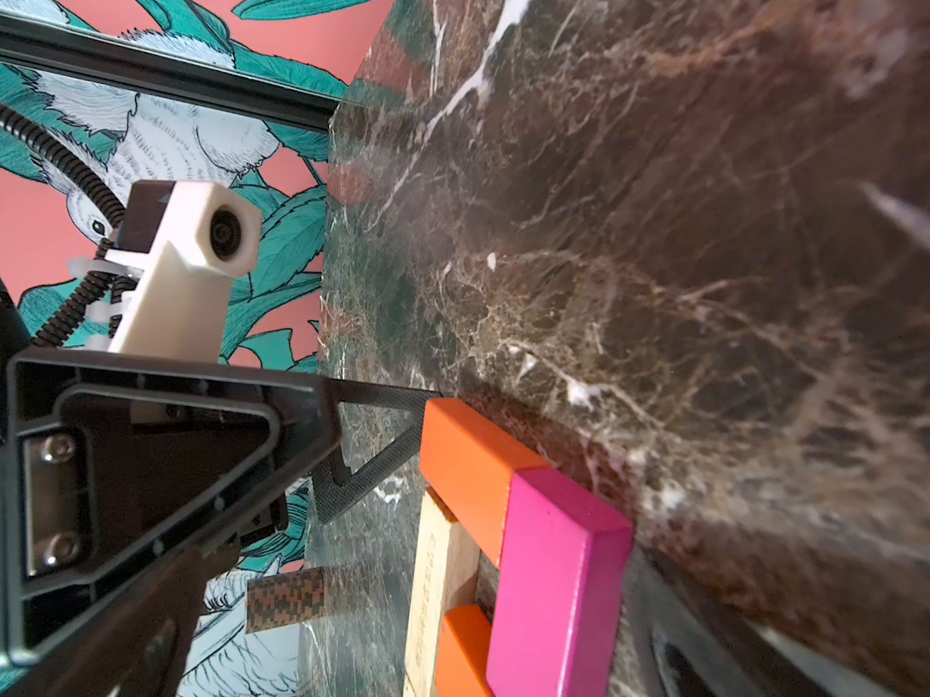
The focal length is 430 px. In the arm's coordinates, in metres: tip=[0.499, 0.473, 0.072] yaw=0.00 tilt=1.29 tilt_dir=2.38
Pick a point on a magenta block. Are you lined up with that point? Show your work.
Magenta block: at (559, 567)
Where the gripper would land, going straight down: (536, 556)
Error right in the image ≈ 0.008 m
Error up in the image ≈ -0.001 m
Image right, in the arm's axes = (cos(yaw), sin(yaw)) = (cos(0.00), sin(0.00)) = (1.000, 0.000)
Image up, in the arm's axes = (-sin(yaw), cos(yaw)) = (0.000, 1.000)
Move = error right × image right + error up × image up = 0.008 × (1.000, 0.000) + (-0.001) × (0.000, 1.000) = (0.008, -0.001) m
New position = tip + move = (0.499, 0.473) + (0.008, -0.001) = (0.507, 0.472) m
Distance to move = √(0.008² + (-0.001)²) = 0.008 m
Lined up (within 0.02 m)? 0.008 < 0.02, so yes
